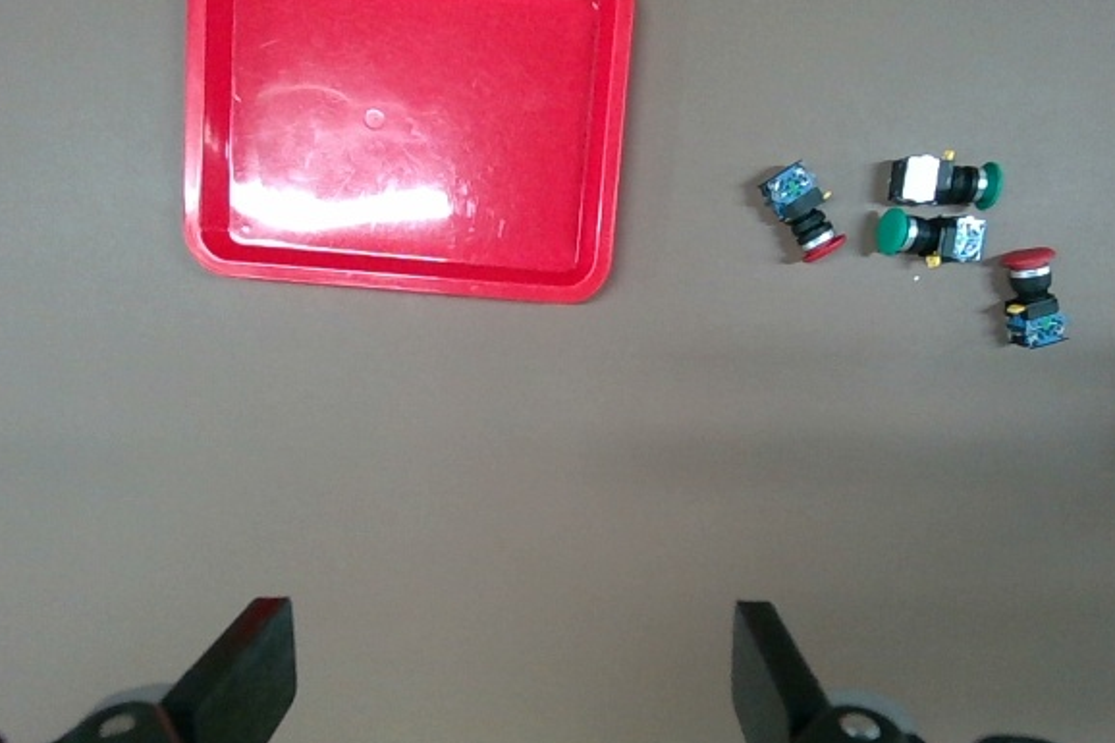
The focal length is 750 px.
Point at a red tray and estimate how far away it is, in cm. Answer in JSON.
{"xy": [407, 99], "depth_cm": 59.4}
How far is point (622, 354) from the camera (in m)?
0.63
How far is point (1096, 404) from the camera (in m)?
0.66
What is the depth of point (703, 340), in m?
0.63
